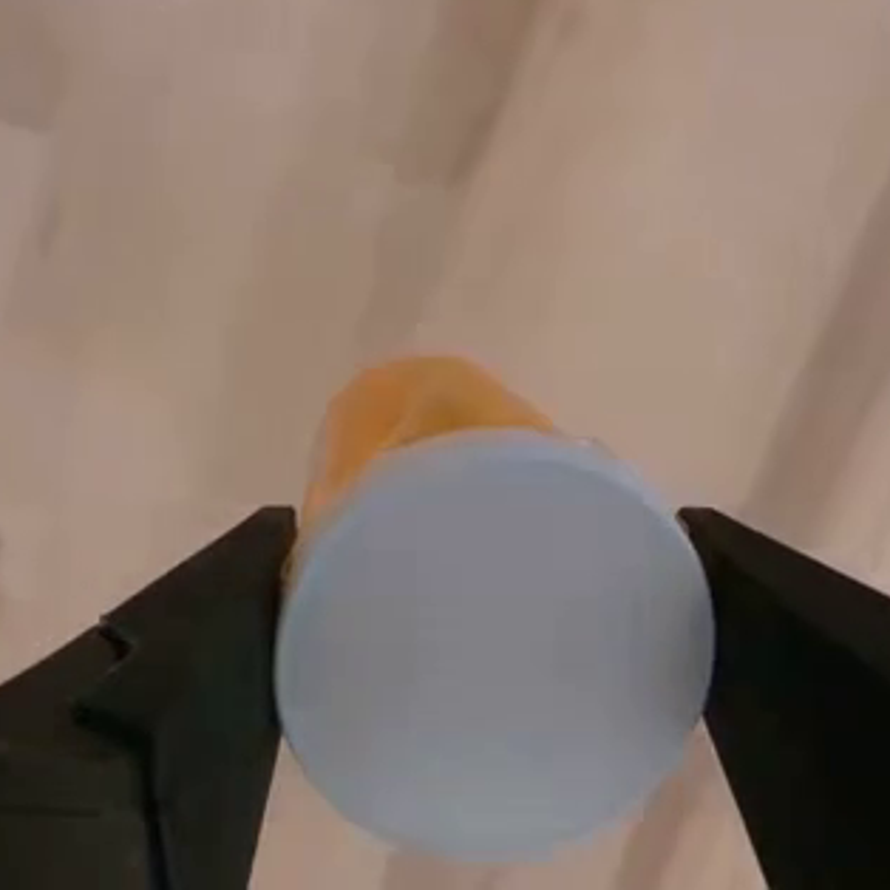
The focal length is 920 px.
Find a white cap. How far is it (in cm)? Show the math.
Position in the image: (494, 630)
Endpoints: (287, 594), (703, 693)
Size in the image = sqrt((703 - 287)**2 + (693 - 594)**2) = 428 px
Actual size ~ 4.2 cm
Distance = focal length * actual size / size in the image = 920 * 4.2 / 428 = 9.0 cm
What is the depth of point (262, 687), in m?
0.086
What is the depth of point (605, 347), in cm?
24.0
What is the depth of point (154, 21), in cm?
19.6
